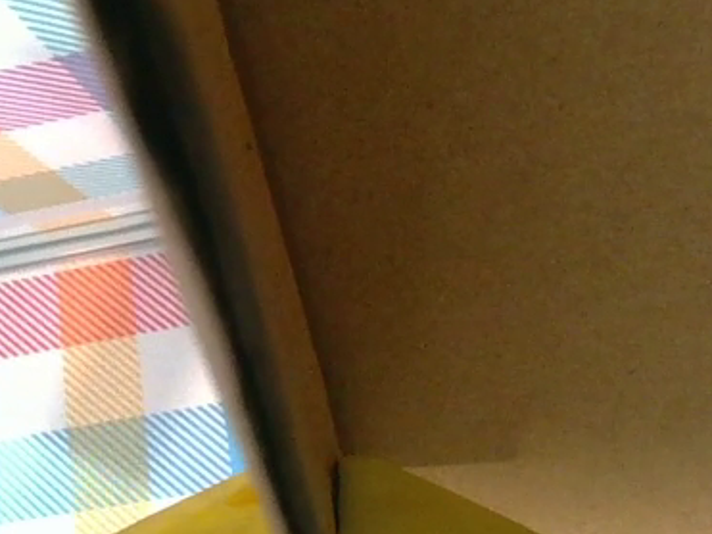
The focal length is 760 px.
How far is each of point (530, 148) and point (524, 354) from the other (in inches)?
1.31

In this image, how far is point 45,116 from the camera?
0.577 m

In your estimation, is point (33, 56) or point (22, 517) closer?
point (33, 56)

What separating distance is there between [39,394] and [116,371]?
89 millimetres

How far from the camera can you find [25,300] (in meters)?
0.835

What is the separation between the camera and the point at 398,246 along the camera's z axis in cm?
10.3

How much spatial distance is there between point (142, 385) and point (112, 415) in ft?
0.148

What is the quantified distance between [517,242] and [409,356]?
0.023m

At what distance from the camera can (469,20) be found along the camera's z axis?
0.283ft

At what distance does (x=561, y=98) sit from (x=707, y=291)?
1.57 inches

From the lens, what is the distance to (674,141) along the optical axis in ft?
0.324

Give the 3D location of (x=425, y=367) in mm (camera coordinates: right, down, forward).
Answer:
(10, 15, 114)

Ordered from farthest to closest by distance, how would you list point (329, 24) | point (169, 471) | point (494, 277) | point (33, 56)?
point (169, 471) > point (33, 56) > point (494, 277) > point (329, 24)

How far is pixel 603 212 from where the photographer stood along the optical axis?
0.103 meters

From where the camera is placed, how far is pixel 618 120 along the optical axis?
9.6 centimetres

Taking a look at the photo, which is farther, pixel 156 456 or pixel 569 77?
pixel 156 456

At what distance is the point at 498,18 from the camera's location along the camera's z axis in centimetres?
8.6

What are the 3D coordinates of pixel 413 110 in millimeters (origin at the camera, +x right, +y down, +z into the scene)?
(7, -19, 92)

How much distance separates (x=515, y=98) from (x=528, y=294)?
0.100 ft

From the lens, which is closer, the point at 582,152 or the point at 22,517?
the point at 582,152

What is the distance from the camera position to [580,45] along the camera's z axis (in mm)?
90

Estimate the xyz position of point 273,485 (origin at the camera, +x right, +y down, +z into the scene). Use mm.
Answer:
(-7, 18, 65)

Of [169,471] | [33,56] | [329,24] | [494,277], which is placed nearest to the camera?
[329,24]
